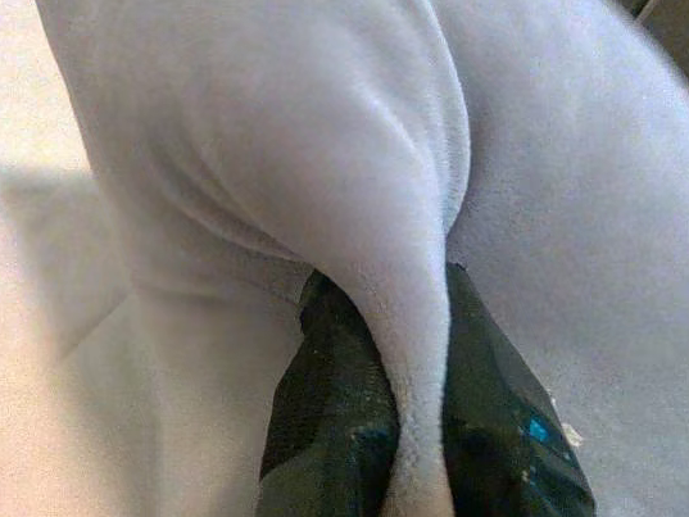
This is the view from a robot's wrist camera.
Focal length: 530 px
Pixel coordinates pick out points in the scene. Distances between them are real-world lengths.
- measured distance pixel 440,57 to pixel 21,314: 281 mm.
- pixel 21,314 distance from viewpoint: 283 mm.
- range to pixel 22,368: 265 mm.
